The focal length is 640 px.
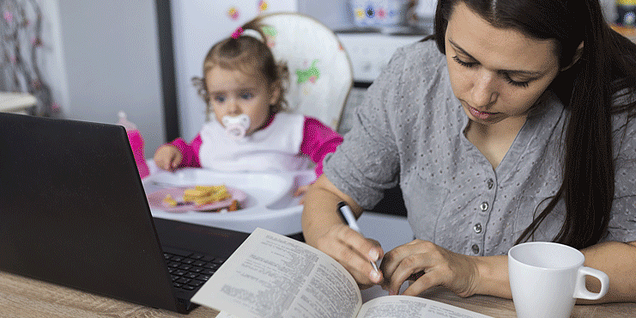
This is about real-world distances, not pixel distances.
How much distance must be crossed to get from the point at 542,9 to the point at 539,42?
4 centimetres

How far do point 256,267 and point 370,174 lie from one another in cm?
45

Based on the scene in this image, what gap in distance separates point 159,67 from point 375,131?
158 cm

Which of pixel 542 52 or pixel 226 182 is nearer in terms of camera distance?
pixel 542 52

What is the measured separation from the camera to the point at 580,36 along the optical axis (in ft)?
2.62

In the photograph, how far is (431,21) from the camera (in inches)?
99.9

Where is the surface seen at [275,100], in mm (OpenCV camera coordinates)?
(-119, -161, 1779)

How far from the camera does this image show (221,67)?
172cm

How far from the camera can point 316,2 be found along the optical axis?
7.86ft

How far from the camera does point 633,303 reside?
31.1 inches

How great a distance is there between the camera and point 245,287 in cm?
61

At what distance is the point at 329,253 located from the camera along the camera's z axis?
83 cm

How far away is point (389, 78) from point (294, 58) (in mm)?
741

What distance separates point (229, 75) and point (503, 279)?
1.09 meters

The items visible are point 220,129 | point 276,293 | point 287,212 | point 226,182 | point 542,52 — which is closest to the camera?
point 276,293

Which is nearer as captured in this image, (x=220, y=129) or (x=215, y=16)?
(x=220, y=129)

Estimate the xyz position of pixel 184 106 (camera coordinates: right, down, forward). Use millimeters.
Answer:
(-537, -212, 2584)

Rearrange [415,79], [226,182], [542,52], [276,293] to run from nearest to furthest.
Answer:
[276,293]
[542,52]
[415,79]
[226,182]

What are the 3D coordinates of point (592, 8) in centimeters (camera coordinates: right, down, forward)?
(34, -19, 78)

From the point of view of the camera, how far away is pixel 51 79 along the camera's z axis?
2105mm

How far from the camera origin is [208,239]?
928 millimetres

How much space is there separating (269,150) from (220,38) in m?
0.87

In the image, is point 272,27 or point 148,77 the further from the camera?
point 148,77
